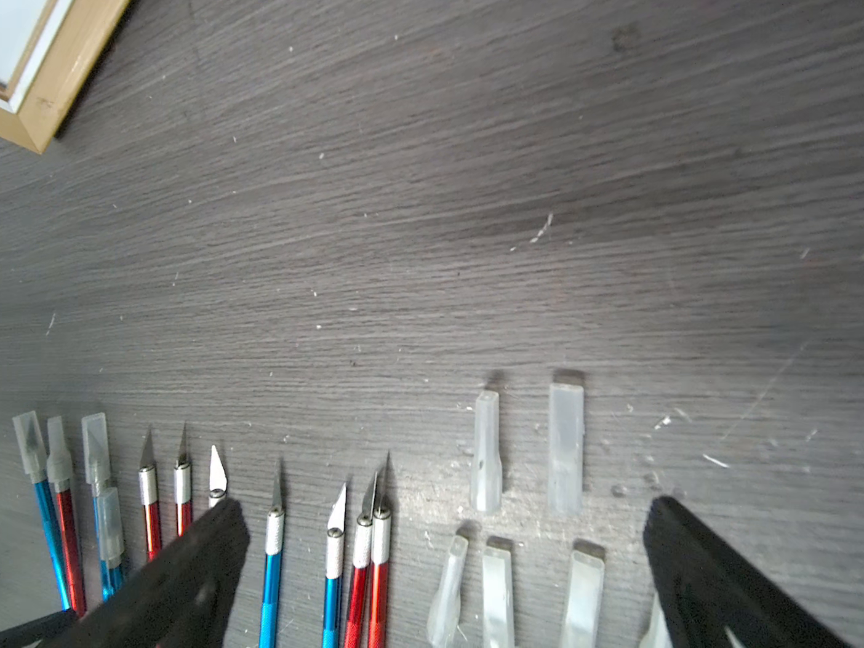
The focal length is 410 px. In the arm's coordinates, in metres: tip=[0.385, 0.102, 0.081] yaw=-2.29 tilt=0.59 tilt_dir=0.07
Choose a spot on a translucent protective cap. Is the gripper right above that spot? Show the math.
Translucent protective cap: pixel (488, 467)
Where the gripper would land: (535, 414)
Offset right in the image ≈ -0.015 m
Offset up in the image ≈ -0.018 m
Image right, in the arm's axes = (cos(yaw), sin(yaw)) = (cos(-2.29), sin(-2.29)) = (-0.659, -0.752)
Image up, in the arm's axes = (-sin(yaw), cos(yaw)) = (0.752, -0.659)
Move = offset right · image right + offset up · image up = -0.015 · (-0.659, -0.752) + (-0.018) · (0.752, -0.659) = (-0.004, 0.023) m
Goal = tip + move = (0.385, 0.102) + (-0.004, 0.023) = (0.381, 0.125) m
Distance to move = √((-0.004)² + 0.023²) = 0.023 m
Lined up (within 0.02 m)? 0.023 ≥ 0.02, so no
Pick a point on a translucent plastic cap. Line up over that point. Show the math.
Translucent plastic cap: pixel (29, 439)
Where the gripper would land: (535, 414)
Offset right in the image ≈ -0.370 m
Offset up in the image ≈ -0.073 m
Image right, in the arm's axes = (cos(yaw), sin(yaw)) = (cos(-2.29), sin(-2.29)) = (-0.659, -0.752)
Image up, in the arm's axes = (-sin(yaw), cos(yaw)) = (0.752, -0.659)
Move = offset right · image right + offset up · image up = -0.370 · (-0.659, -0.752) + (-0.073) · (0.752, -0.659) = (0.189, 0.326) m
Goal = tip + move = (0.385, 0.102) + (0.189, 0.326) = (0.574, 0.428) m
Distance to move = √(0.189² + 0.326²) = 0.377 m
Lined up before moving (within 0.02 m)? 0.377 ≥ 0.02, so no
